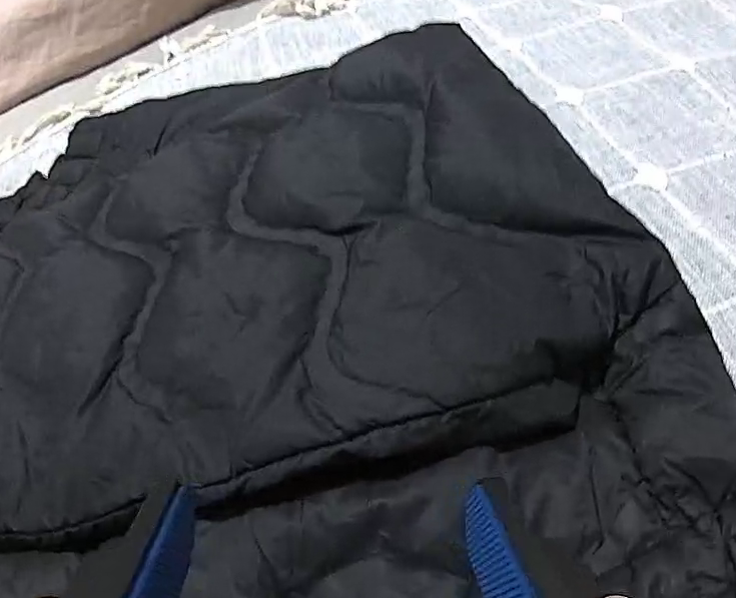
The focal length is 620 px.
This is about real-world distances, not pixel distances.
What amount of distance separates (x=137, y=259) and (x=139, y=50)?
1.342 ft

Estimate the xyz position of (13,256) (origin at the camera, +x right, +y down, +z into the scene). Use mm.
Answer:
(-175, -23, 270)

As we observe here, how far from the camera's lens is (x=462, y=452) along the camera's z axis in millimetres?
164

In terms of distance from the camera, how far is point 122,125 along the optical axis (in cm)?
35.7

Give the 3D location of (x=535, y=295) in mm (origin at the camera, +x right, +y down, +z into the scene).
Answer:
(49, -1, 177)

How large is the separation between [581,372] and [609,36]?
0.25m

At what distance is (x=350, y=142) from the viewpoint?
24.2cm

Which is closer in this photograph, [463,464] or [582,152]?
[463,464]

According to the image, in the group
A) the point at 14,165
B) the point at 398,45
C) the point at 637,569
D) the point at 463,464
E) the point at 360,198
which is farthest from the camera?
the point at 14,165

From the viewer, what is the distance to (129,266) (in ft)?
0.77

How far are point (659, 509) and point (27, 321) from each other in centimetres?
24.3

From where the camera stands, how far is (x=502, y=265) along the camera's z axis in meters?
0.19

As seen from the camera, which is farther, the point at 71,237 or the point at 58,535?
the point at 71,237

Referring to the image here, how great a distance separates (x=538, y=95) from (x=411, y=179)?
12.5 centimetres

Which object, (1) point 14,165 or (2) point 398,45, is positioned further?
(1) point 14,165

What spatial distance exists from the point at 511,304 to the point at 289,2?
0.39 m

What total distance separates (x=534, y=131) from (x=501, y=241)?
57 mm

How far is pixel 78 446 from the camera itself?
19.4 cm

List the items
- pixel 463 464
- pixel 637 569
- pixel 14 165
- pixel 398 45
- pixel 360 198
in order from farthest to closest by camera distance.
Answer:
pixel 14 165, pixel 398 45, pixel 360 198, pixel 463 464, pixel 637 569

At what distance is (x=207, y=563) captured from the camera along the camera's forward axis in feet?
0.52

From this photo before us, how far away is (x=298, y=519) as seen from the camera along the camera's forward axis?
0.16 m

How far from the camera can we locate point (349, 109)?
0.26 metres

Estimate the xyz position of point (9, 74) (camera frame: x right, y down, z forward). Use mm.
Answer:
(-390, -254, 565)
